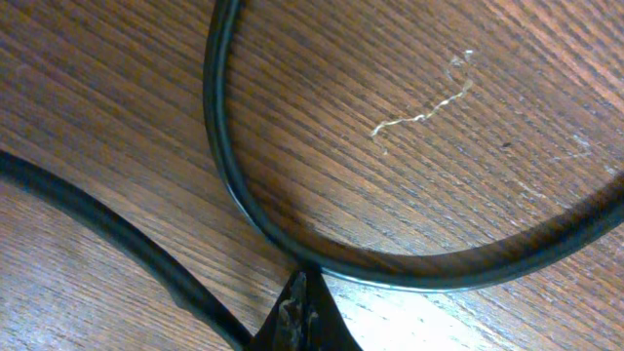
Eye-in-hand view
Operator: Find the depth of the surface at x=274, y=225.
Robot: 4 inches
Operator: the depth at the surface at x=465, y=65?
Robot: 3 inches
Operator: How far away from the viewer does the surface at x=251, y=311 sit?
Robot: 4 inches
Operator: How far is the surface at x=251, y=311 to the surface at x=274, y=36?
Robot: 3 inches
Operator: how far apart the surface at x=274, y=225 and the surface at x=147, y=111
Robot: 2 inches
